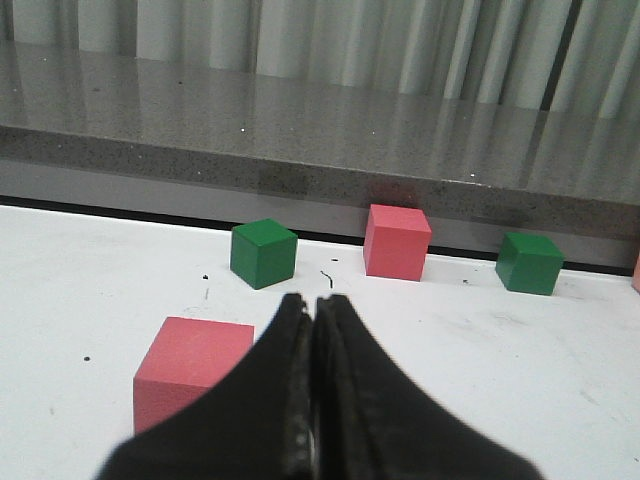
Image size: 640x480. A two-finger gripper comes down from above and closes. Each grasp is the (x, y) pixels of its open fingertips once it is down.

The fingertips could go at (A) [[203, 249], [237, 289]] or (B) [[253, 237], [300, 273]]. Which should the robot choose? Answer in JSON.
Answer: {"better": "B", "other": "misses"}

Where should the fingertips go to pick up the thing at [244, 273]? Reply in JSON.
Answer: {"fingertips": [[223, 265], [307, 257]]}

